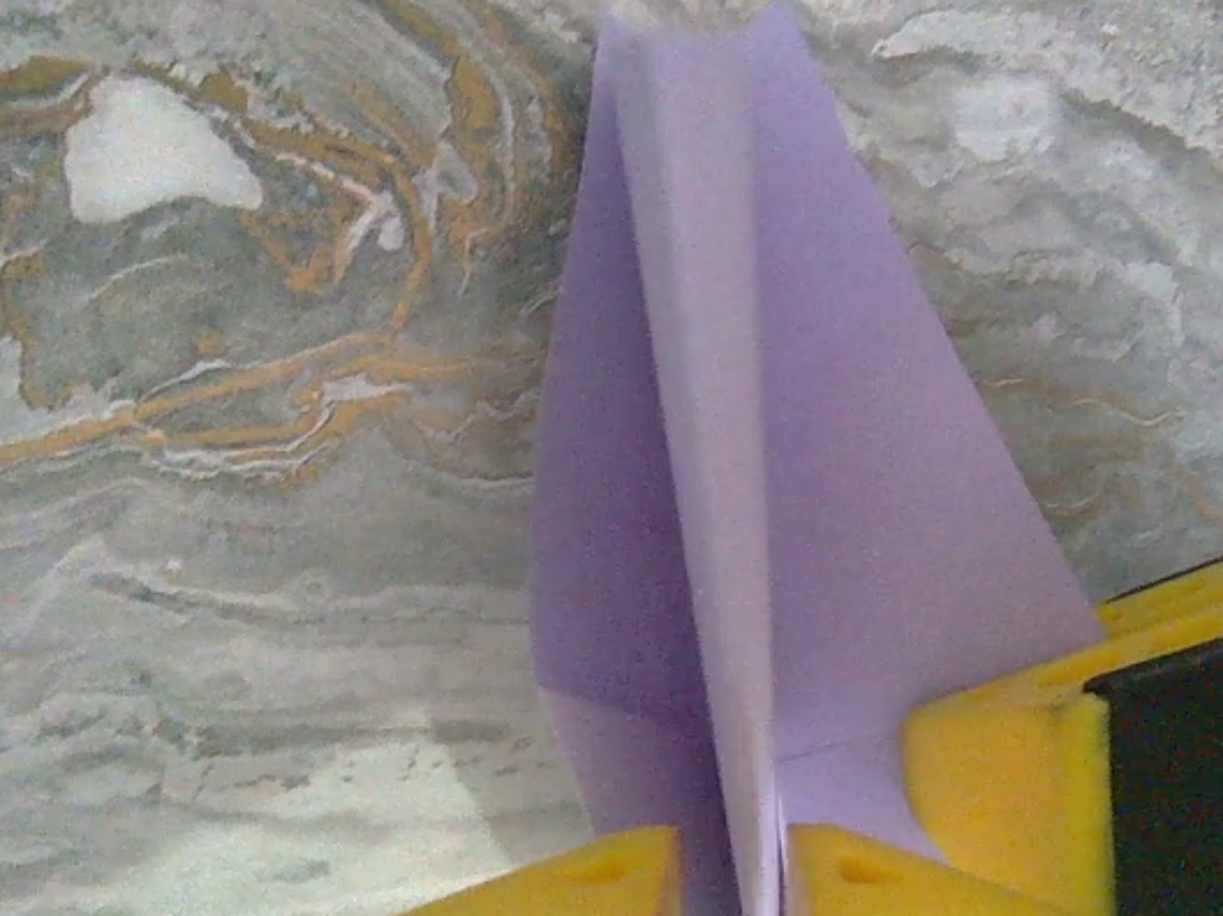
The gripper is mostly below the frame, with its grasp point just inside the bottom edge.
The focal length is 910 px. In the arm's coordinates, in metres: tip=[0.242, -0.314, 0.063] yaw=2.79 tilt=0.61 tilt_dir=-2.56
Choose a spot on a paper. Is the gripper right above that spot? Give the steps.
Paper: pixel (794, 544)
Spot straight below the gripper: (615, 782)
Error right in the picture ~ 0.030 m
Error up in the picture ~ 0.035 m
Picture right, in the arm's axes = (cos(yaw), sin(yaw)) = (cos(2.79), sin(2.79)) = (-0.939, 0.344)
Picture up, in the arm's axes = (-sin(yaw), cos(yaw)) = (-0.344, -0.939)
Move = error right * picture right + error up * picture up = 0.030 * (-0.939, 0.344) + 0.035 * (-0.344, -0.939) = (-0.040, -0.023) m
Goal = tip + move = (0.242, -0.314) + (-0.040, -0.023) = (0.202, -0.337) m
Length of the move = sqrt((-0.040)**2 + (-0.023)**2) = 0.046 m
Lined up (within 0.02 m)? 0.046 >= 0.02, so no
